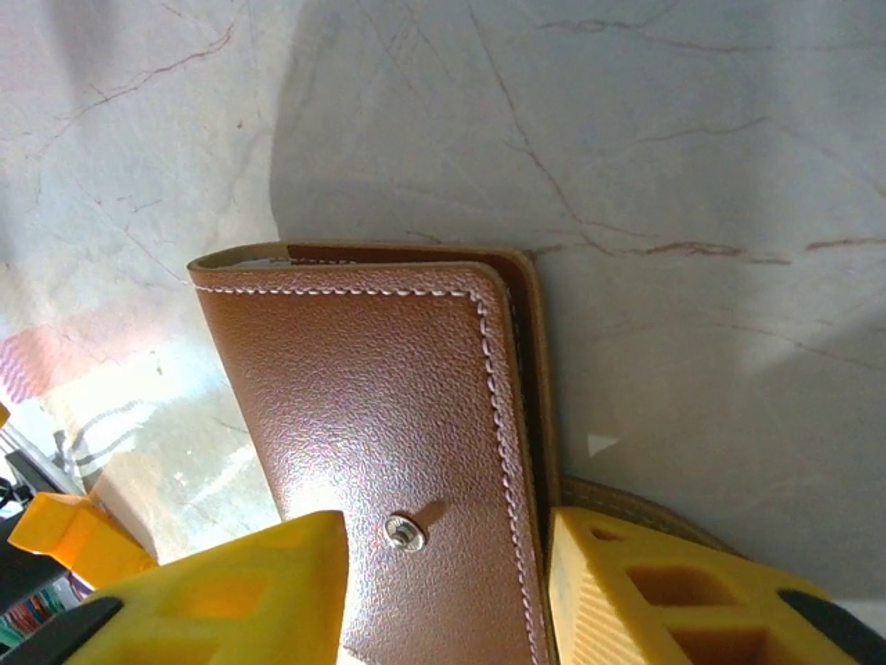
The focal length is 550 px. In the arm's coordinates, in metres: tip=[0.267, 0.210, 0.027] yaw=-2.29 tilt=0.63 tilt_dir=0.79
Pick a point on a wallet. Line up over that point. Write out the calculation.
Wallet: pixel (385, 366)
Where the gripper would land: (454, 530)
Error right in the image ≈ -0.011 m
Error up in the image ≈ 0.030 m
Image right, in the arm's axes = (cos(yaw), sin(yaw)) = (cos(-2.29), sin(-2.29)) = (-0.659, -0.752)
Image up, in the arm's axes = (-sin(yaw), cos(yaw)) = (0.752, -0.659)
Move = error right · image right + error up · image up = -0.011 · (-0.659, -0.752) + 0.030 · (0.752, -0.659) = (0.030, -0.011) m
New position = tip + move = (0.267, 0.210) + (0.030, -0.011) = (0.297, 0.199) m
Distance to move = √(0.030² + (-0.011)²) = 0.032 m
Lined up before the move (within 0.02 m)? 0.032 ≥ 0.02, so no
